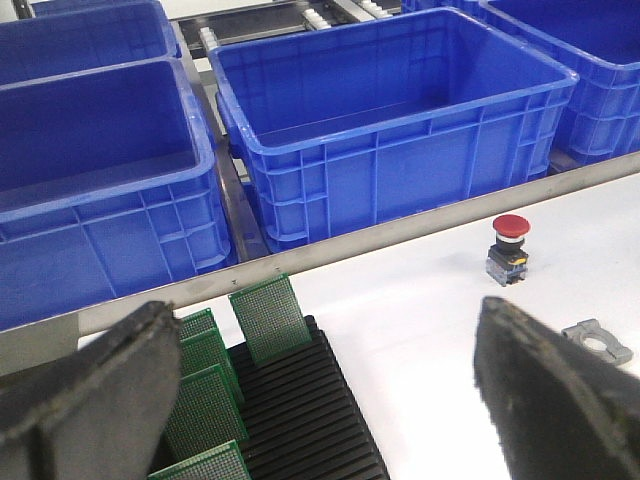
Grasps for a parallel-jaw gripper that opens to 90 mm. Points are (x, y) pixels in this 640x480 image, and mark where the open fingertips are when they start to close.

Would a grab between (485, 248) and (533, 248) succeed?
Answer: Yes

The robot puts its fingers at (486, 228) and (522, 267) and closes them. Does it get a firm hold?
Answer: Yes

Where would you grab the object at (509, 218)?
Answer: [[481, 243], [537, 250]]

